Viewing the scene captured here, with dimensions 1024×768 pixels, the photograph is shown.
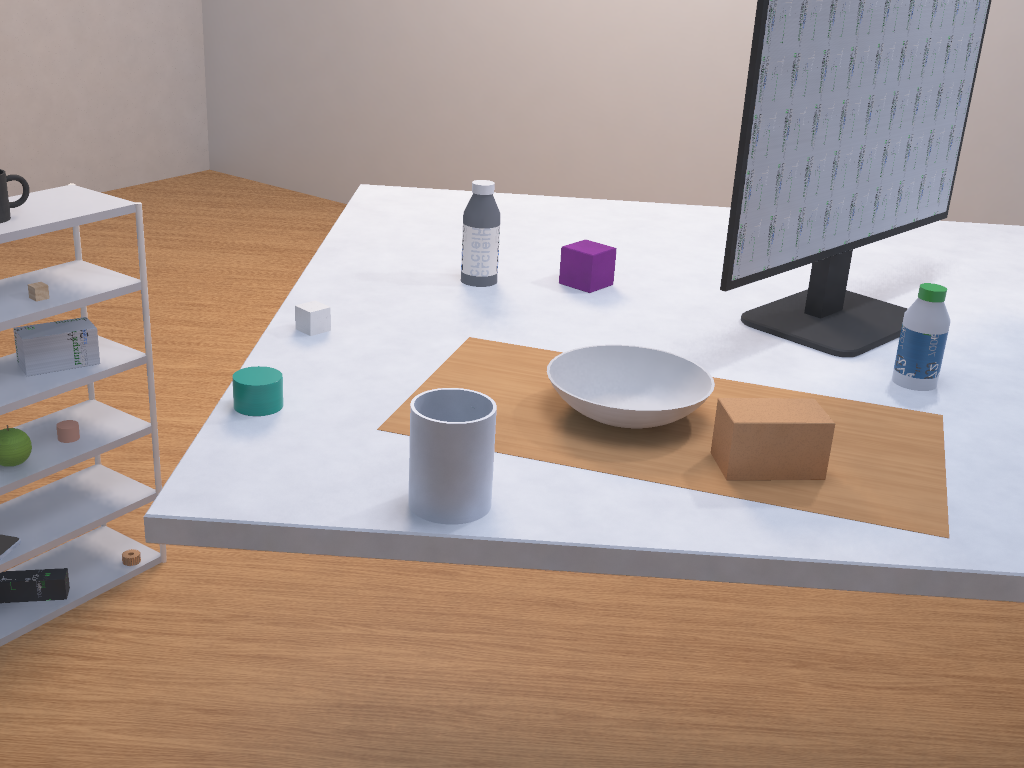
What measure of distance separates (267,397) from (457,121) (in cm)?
338.3

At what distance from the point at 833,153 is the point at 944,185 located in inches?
13.09

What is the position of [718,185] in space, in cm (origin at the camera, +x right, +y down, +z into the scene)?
(67.9, -65.3, 392.0)

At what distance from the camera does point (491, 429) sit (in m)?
1.024

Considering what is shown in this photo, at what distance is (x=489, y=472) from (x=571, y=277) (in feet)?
2.124

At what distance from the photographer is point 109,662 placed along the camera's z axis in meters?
2.063

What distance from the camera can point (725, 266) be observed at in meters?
1.341

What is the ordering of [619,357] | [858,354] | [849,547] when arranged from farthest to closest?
1. [858,354]
2. [619,357]
3. [849,547]

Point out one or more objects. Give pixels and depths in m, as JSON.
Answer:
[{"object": "bottle", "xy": [922, 340], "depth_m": 1.349}]

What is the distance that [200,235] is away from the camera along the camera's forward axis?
172.46 inches

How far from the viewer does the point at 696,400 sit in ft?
4.121

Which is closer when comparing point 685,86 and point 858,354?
point 858,354

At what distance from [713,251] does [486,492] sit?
0.917m

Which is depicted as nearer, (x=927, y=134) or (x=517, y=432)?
(x=517, y=432)

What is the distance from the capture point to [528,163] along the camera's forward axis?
4.320 metres

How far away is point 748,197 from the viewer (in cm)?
132.0

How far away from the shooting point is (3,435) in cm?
203.8

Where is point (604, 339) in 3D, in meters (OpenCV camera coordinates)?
(0.114, -0.055, 1.470)
